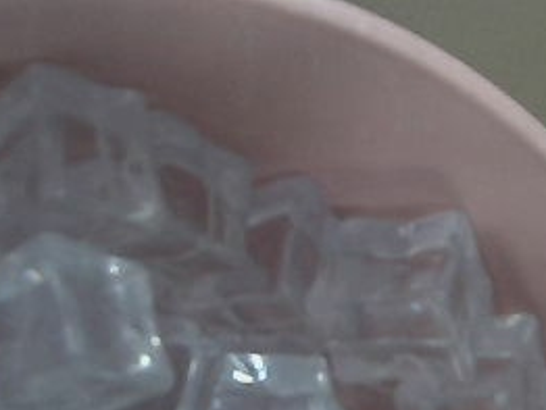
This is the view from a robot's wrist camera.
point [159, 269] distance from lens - 13.8 cm
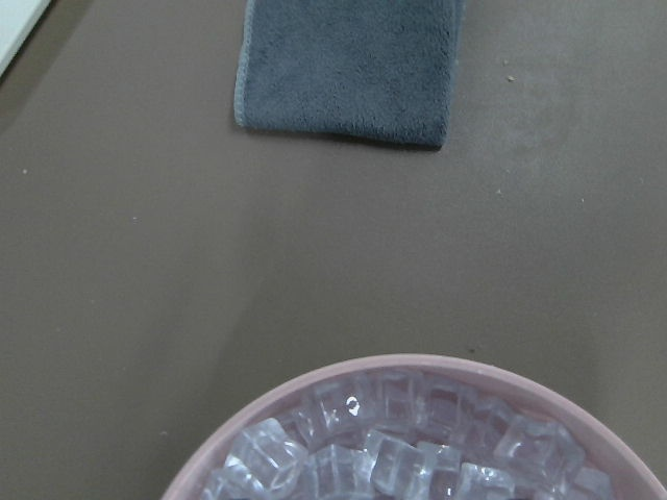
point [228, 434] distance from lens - 18.8 cm
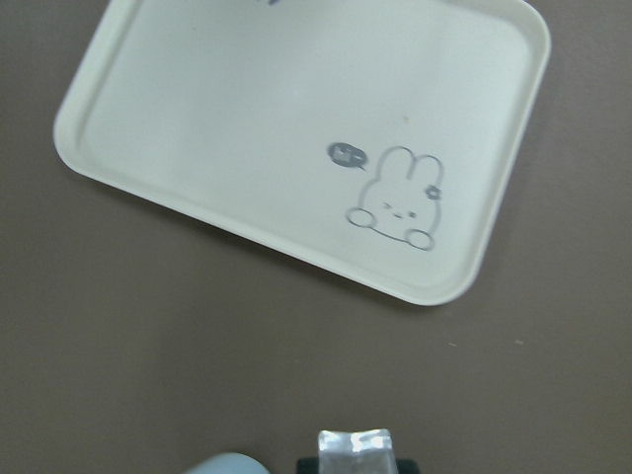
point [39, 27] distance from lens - 35.5 cm
